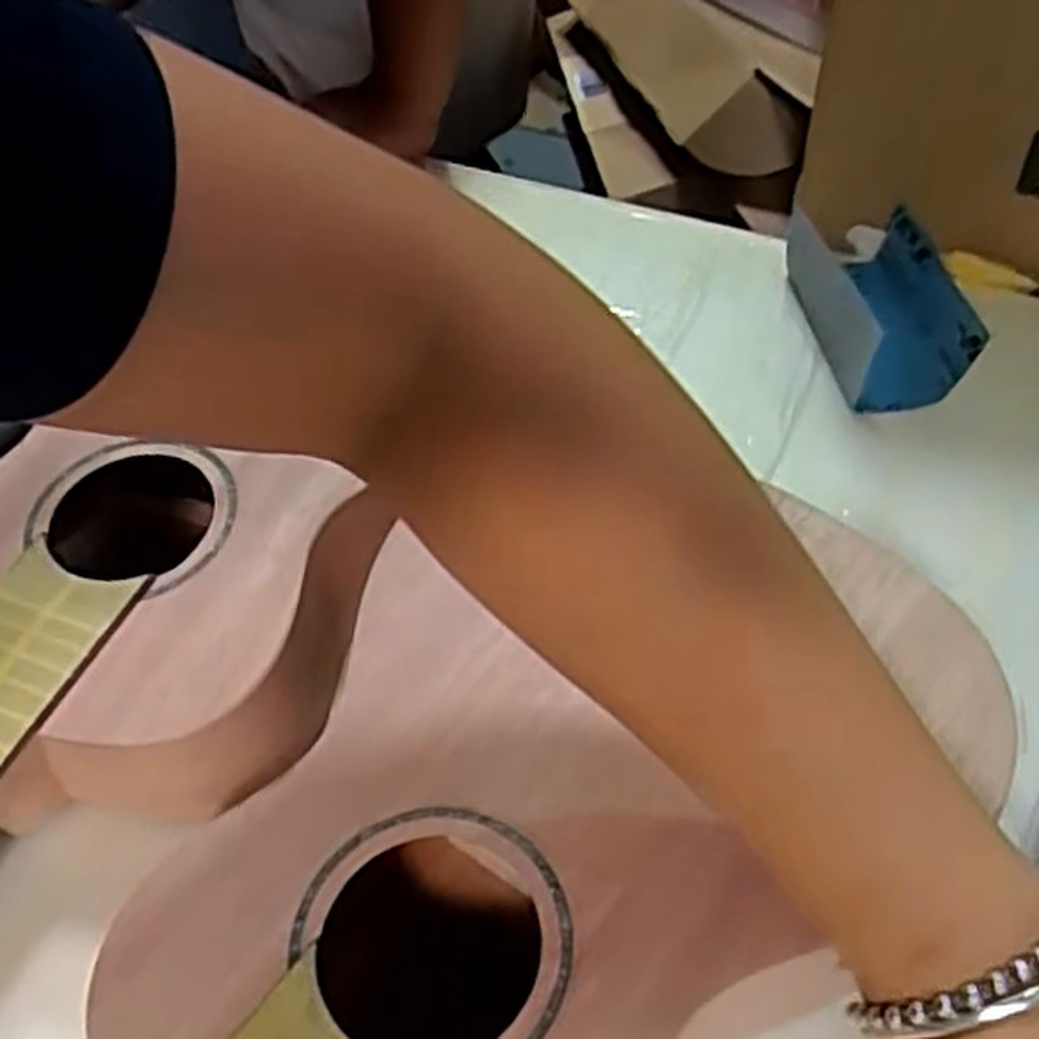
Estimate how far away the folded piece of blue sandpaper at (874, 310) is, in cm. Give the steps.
Endpoints: (798, 210), (898, 412)
True size ≈ 11.1 cm
Size in the image = √((898 - 798)² + (412 - 210)²) = 225 px
Focal length ≈ 1080 px
Distance = focal length · true size / size in the image = 1080 · 11.1 / 225 = 53.3 cm
